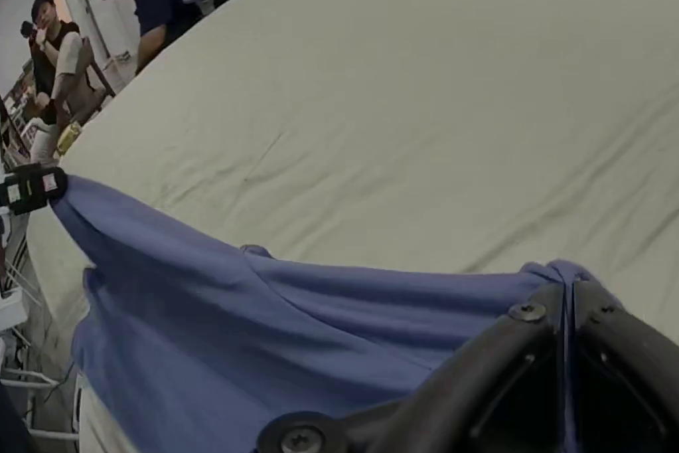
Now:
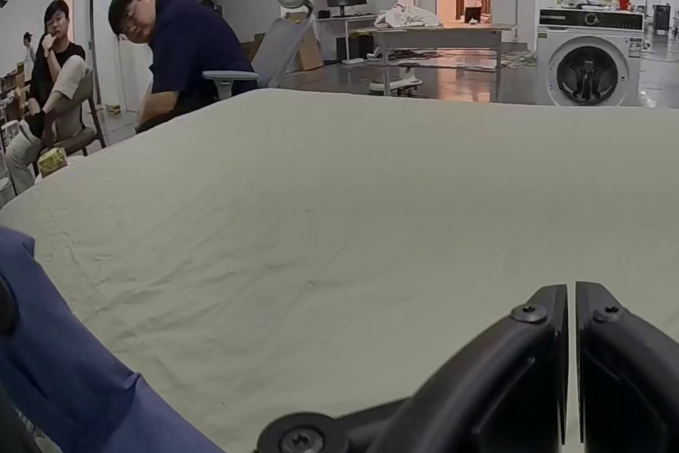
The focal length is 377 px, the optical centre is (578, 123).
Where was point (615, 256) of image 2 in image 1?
[506, 130]
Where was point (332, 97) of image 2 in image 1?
out of view
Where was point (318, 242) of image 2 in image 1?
[259, 141]
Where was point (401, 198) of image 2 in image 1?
[332, 84]
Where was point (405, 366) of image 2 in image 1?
[300, 249]
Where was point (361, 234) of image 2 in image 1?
[292, 126]
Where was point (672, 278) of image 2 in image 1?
[557, 157]
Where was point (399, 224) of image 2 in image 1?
[323, 111]
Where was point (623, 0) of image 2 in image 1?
out of view
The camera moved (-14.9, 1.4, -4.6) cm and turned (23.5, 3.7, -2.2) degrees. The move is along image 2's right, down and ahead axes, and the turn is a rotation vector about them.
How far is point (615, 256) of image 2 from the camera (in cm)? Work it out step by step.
In image 1: (506, 130)
Lens distortion: small
With the camera's turn undone = (506, 130) rotated by (-23.5, -3.7, 2.2) degrees = (468, 293)
Disparity in x = 468 - 615 = -147 px
Pixels from centre = 468 - 578 = -110 px
Depth = (focal length · move right - pixels from centre · move ahead) / disparity = (377 · (-14.9) - (-110) · (-4.6)) / (-147) = (-5617.3 - 506) / (-147) = -6123.3 / (-147) = 41.7 cm
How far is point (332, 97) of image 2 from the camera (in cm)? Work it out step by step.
In image 1: out of view, so can't triangulate
Depth by eye ≈ 102.5 cm
